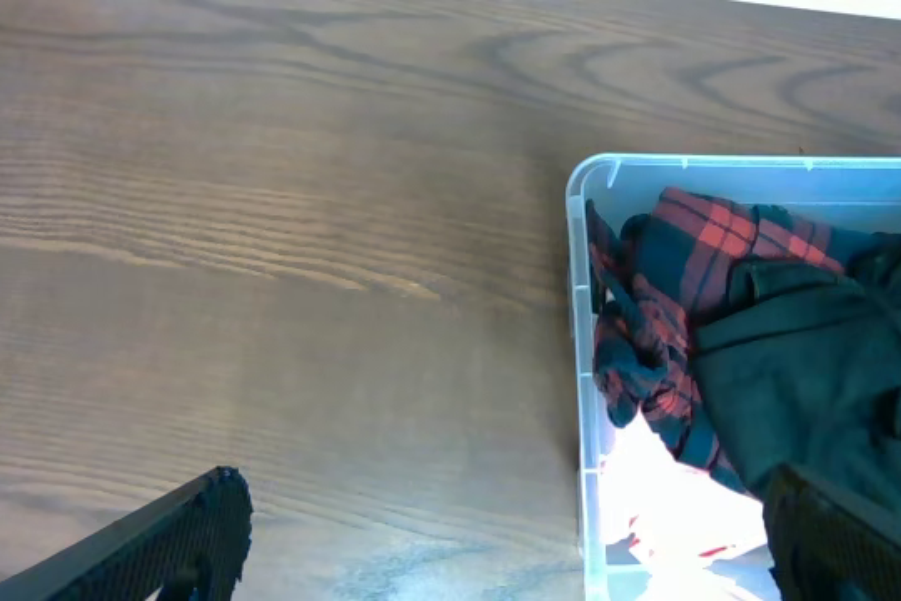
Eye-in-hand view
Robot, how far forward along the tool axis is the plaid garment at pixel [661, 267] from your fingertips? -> approximately 23.7 cm
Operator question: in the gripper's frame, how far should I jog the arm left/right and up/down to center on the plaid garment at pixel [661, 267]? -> right: 10.1 cm and down: 5.5 cm
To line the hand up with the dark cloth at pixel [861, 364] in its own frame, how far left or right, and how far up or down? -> right: 20.6 cm and down: 9.3 cm
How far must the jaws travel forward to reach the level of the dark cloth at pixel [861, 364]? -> approximately 18.6 cm
